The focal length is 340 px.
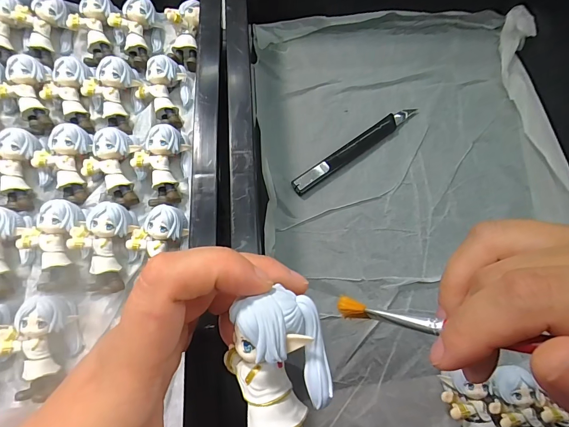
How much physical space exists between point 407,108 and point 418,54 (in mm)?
68

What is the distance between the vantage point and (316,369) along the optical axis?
0.116 m

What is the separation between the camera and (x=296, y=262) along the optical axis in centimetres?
28.5

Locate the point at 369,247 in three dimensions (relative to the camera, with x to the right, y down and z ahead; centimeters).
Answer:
(7.2, 2.9, 29.1)

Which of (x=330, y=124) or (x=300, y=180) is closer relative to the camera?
(x=300, y=180)

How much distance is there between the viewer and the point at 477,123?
33.1cm

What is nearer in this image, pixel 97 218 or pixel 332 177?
pixel 97 218

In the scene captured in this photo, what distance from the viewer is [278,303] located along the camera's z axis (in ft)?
0.385

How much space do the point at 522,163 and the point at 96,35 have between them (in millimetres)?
397

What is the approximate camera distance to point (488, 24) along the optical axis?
14.29 inches

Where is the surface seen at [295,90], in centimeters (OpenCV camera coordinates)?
(1.1, -12.0, 33.6)

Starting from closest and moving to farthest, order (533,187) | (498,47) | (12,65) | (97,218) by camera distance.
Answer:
(97,218)
(12,65)
(533,187)
(498,47)

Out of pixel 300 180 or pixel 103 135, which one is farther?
pixel 300 180

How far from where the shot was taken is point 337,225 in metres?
0.297

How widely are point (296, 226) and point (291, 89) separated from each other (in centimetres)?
13.9

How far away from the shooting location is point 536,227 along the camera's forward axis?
12.1 centimetres

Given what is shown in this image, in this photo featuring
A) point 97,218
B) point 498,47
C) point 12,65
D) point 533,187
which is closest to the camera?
point 97,218

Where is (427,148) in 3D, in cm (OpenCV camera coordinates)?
(13.6, -6.2, 32.4)

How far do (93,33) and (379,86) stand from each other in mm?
264

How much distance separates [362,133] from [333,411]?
9.27 inches

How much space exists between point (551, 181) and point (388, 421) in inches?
9.86

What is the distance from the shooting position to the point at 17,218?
0.245m

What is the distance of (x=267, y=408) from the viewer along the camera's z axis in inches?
4.60
